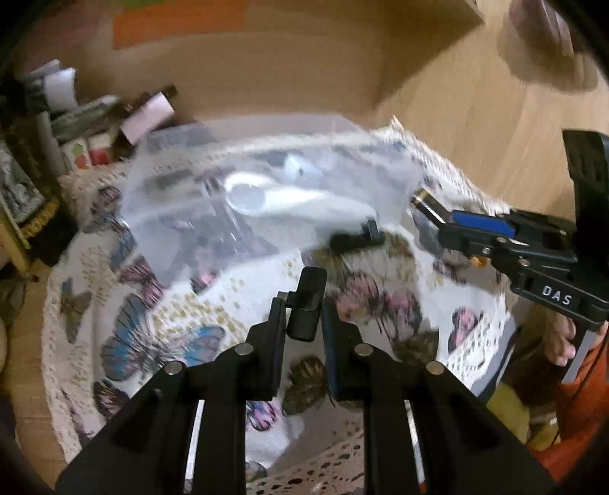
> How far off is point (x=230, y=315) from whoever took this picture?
It's 15.2 cm away.
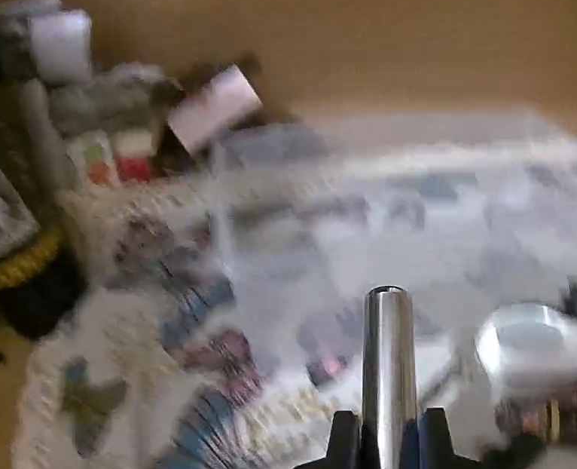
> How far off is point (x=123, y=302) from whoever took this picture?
It's 28.6 cm away.
